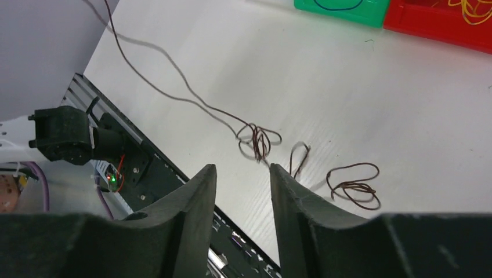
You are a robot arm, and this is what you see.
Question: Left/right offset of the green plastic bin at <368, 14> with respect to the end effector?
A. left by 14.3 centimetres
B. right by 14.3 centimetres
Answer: B.

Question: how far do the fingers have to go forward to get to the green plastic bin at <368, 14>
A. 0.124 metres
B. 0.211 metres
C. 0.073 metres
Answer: B.

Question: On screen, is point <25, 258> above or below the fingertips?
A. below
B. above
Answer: A.

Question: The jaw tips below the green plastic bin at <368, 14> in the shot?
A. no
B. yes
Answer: B.

